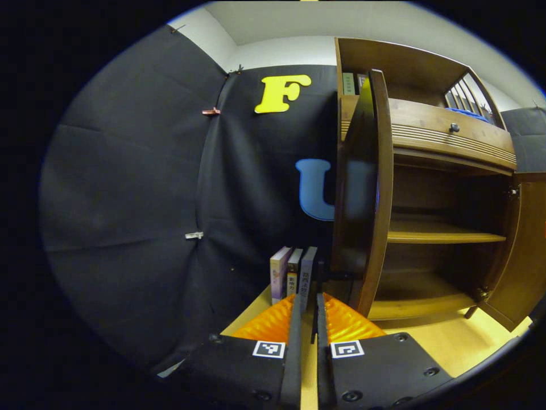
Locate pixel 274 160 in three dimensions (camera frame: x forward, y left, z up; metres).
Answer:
(0.857, -0.002, 0.241)

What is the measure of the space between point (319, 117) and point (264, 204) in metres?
0.559

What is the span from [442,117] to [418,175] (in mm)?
408

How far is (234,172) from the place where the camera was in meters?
0.907

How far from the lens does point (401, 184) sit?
2.026ft

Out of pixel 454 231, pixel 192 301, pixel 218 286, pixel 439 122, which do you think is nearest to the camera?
pixel 439 122

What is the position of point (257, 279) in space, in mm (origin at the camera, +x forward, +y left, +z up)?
(957, 101, -474)

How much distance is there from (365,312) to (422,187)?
0.753m

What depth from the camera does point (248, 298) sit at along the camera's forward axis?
3.230 ft

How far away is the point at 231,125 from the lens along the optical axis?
0.888 metres

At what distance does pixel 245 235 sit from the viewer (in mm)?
935

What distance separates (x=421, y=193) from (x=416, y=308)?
1.747 ft

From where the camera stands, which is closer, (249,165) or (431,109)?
(431,109)

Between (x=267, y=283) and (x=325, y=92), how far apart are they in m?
1.244

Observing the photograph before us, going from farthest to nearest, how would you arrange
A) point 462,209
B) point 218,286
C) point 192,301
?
1. point 218,286
2. point 192,301
3. point 462,209

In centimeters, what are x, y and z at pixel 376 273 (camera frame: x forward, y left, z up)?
(10.3, -7.0, -5.4)

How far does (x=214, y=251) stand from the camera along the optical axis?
0.948 metres

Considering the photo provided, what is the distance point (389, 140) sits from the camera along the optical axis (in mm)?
94

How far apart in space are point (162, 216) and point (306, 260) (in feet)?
2.007

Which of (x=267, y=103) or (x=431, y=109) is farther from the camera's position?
(x=267, y=103)

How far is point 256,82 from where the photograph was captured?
85.8 cm

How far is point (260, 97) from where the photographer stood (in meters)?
0.853

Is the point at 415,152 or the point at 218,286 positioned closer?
the point at 415,152
